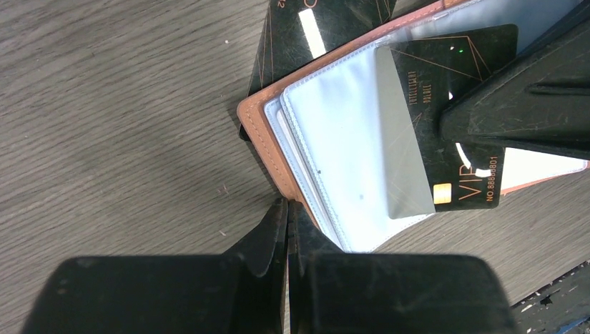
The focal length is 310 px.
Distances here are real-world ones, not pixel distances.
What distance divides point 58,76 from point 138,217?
0.204 feet

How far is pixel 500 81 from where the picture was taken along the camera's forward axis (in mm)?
121

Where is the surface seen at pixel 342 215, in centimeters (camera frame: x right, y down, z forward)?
(2.4, 2.4, 15.3)

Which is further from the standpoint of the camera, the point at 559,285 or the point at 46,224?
the point at 559,285

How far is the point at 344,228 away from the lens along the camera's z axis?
0.511 ft

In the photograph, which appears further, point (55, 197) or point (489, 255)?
point (489, 255)

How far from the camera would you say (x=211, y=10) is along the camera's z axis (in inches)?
4.61

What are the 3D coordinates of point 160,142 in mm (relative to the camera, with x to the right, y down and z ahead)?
(-55, -10, 127)

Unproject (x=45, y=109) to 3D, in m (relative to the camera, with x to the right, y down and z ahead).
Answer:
(-0.092, -0.021, 0.111)

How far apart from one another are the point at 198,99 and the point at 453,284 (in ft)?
0.38

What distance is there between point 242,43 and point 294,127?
0.04 metres

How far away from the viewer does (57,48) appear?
0.11 meters

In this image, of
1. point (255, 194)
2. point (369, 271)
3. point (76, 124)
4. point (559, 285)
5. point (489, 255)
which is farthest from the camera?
point (559, 285)

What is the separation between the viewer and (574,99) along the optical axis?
11.3cm

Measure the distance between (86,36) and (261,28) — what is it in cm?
6.3

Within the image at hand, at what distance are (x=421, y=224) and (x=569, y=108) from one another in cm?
9.4

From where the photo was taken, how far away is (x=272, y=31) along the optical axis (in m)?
0.13

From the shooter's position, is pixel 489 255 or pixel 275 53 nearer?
pixel 275 53

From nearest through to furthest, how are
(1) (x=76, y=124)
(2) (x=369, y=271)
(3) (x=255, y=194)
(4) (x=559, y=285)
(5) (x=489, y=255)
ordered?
(2) (x=369, y=271)
(1) (x=76, y=124)
(3) (x=255, y=194)
(5) (x=489, y=255)
(4) (x=559, y=285)

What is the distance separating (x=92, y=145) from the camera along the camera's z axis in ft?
0.39

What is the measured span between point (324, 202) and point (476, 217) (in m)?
0.11

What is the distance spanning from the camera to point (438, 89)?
0.454 feet

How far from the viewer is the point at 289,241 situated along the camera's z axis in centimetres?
9.5
